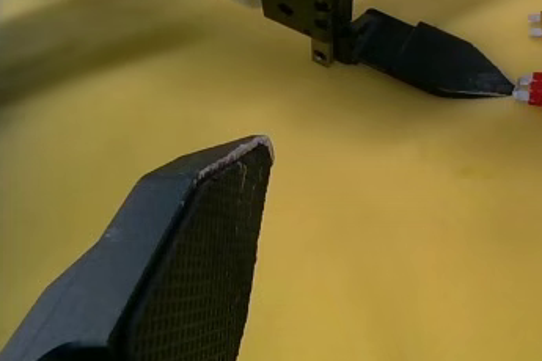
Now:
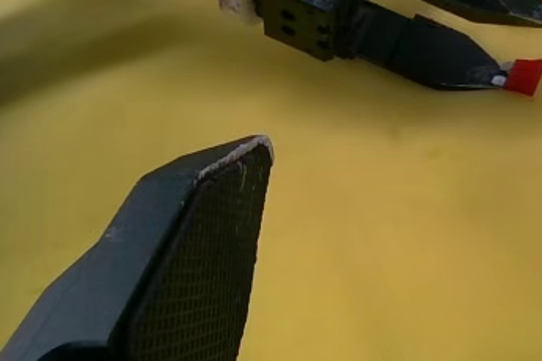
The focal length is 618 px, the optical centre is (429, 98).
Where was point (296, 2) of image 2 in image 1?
moved
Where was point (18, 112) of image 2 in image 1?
[43, 120]
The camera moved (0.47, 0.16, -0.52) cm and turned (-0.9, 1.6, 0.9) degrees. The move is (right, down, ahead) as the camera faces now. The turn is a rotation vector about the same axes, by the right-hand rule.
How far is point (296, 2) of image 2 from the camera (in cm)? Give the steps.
Match in image 1: it moved, so can't triangulate
Depth by eye ≈ 21.6 cm
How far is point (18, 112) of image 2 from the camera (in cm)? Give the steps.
Match in image 1: (43, 120)
Lens distortion: too large to triangulate
Depth by eye ≈ 24.9 cm
